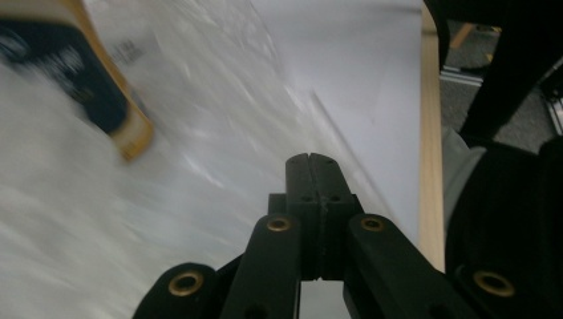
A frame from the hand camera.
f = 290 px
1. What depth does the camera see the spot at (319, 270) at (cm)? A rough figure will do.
That's 8 cm.
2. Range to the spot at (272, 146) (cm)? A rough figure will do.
I'd estimate 21 cm.
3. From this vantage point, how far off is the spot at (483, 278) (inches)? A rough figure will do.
The camera is 2 in from the spot at (483, 278).
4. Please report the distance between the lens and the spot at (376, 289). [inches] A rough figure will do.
That's 2 in.
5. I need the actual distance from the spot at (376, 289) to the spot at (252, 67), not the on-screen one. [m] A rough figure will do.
approx 0.21 m
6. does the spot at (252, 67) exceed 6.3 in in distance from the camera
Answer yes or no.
yes
